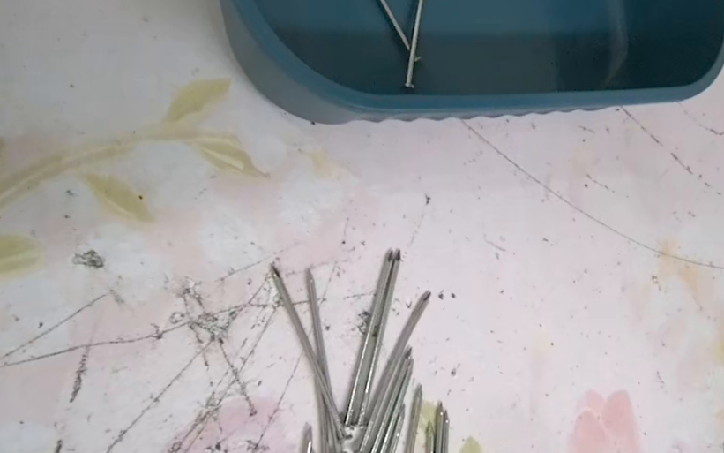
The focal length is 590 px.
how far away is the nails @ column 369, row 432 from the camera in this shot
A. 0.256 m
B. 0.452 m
A

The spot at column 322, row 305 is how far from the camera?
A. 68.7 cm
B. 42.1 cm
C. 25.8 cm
C

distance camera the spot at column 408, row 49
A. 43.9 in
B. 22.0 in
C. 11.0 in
C

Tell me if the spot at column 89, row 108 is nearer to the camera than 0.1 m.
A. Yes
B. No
B

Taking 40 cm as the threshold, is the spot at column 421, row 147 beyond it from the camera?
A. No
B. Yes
A

